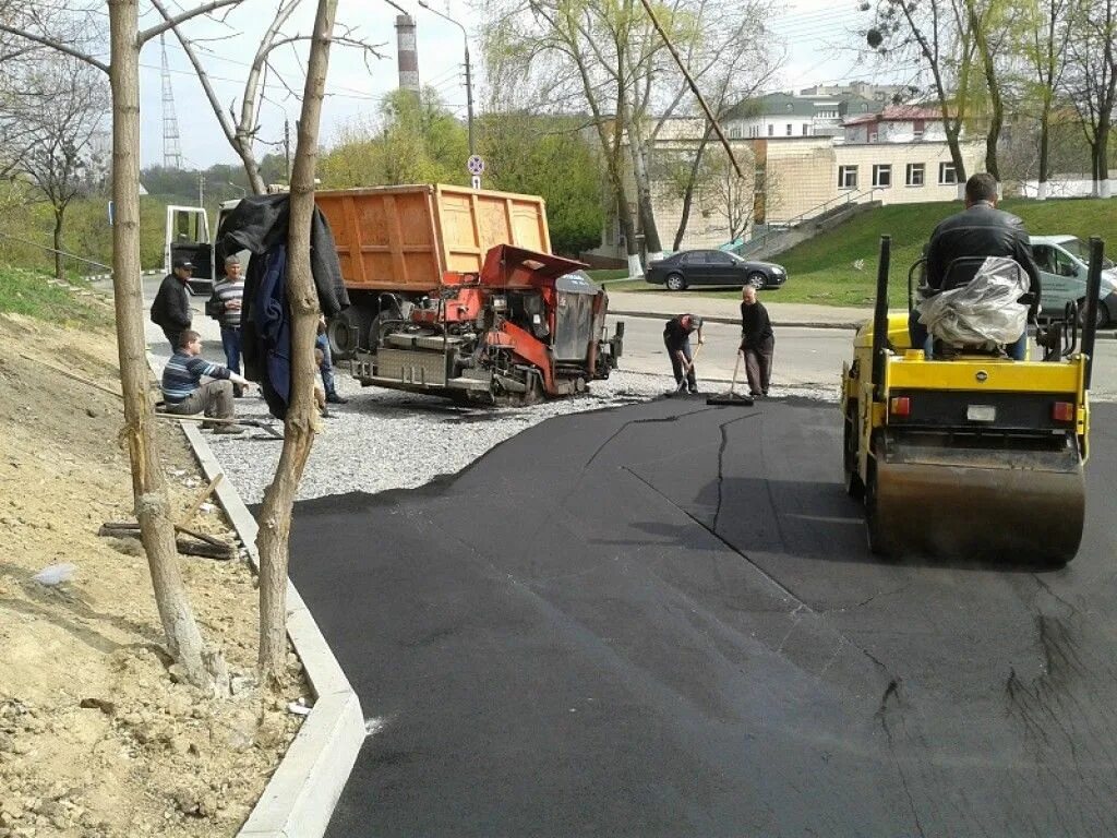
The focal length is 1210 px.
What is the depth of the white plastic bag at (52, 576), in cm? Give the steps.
Opposite edges: (34, 582), (76, 568)
Actual size: about 20.0 cm
Size in the image = sqrt((76 - 34)^2 + (582 - 568)^2) = 44 px
Distance from the camera = focal length * actual size / size in the image = 1210 * 20.0 / 44 = 550.0 cm
